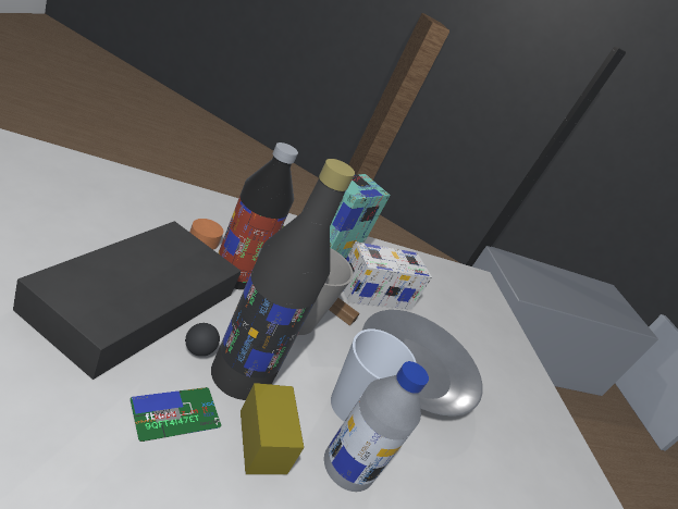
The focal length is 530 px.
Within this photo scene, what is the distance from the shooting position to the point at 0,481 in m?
0.463

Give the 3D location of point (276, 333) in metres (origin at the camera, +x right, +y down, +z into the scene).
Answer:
(-0.066, 0.084, 0.569)

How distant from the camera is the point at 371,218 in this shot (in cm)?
88.4

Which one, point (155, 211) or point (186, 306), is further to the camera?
point (155, 211)

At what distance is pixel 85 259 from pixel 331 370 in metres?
0.336

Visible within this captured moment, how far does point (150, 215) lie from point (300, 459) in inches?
17.50

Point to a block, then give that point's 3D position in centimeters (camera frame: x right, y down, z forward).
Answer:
(344, 311), at (0.9, 8.7, 80.9)

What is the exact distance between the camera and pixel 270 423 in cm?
55.3

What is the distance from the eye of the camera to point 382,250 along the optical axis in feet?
2.881

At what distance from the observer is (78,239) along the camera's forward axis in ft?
2.375

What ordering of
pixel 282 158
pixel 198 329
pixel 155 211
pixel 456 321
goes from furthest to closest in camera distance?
pixel 456 321, pixel 155 211, pixel 282 158, pixel 198 329

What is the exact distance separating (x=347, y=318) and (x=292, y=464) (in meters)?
0.283

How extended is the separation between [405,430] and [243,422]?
182mm

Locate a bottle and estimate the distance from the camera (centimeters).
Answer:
[281,290], 53.7 centimeters

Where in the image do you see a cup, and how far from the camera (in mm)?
(376,358), 687 mm

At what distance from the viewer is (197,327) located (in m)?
0.635

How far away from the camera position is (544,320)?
2.304 metres

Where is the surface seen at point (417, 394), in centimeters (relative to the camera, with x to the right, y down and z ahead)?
(8.0, 14.1, 53.6)

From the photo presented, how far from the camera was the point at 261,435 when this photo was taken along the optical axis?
21.16 inches

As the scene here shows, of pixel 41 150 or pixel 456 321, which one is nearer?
pixel 41 150
